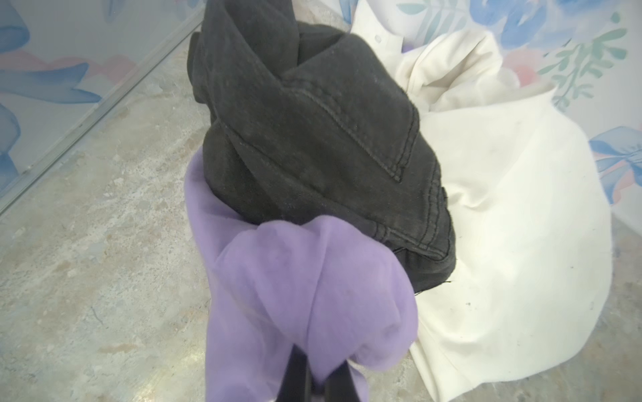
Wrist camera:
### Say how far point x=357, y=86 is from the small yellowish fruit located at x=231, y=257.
This image doesn't seem to have a small yellowish fruit in it.

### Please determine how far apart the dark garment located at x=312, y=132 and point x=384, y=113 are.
About 50 millimetres apart.

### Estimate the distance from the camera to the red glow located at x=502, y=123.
This image doesn't seem to have a red glow in it.

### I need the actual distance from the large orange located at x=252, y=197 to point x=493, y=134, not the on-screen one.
This photo doesn't show any large orange.

